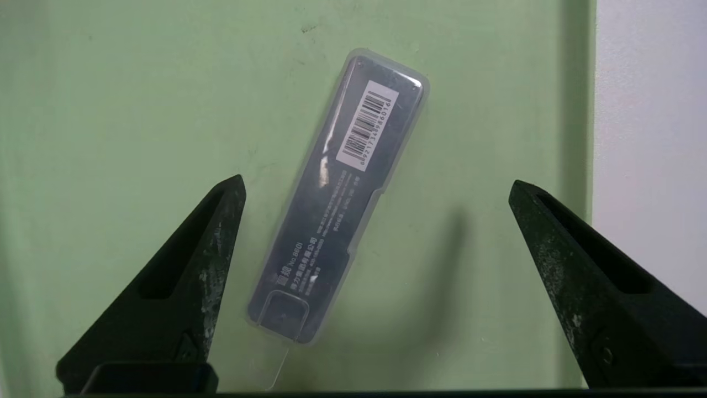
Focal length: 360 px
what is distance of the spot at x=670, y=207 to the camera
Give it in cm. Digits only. 15.9
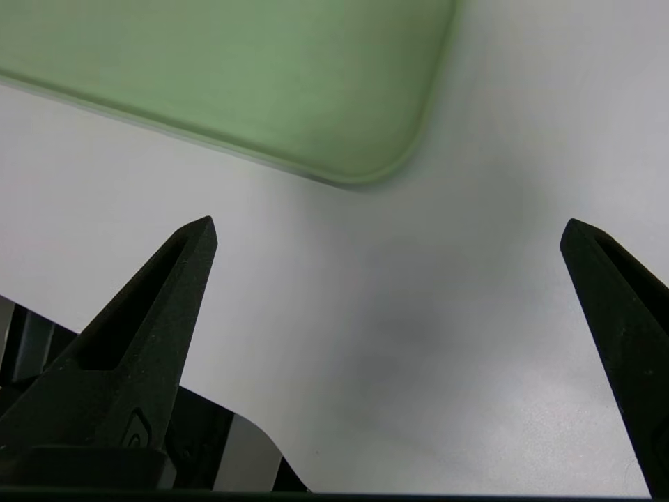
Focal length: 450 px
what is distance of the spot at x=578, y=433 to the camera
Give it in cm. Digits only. 19.9
